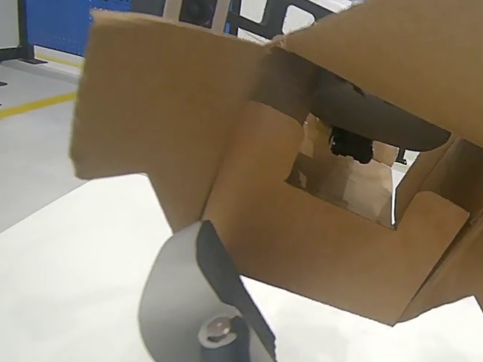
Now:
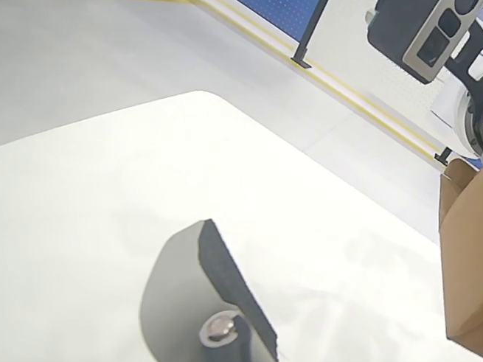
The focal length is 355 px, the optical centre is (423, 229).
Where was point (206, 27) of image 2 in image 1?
hidden
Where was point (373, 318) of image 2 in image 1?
[338, 340]
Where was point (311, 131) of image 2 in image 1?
hidden
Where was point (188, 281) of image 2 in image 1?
on the gripper
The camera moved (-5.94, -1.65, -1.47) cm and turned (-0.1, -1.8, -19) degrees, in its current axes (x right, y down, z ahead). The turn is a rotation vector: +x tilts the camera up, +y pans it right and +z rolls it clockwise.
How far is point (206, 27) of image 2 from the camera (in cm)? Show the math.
Same point in image 1: hidden, so can't triangulate
Depth by eye ≈ 231.8 cm
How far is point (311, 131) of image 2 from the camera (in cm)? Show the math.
Same point in image 1: hidden, so can't triangulate
Depth by eye ≈ 212.1 cm
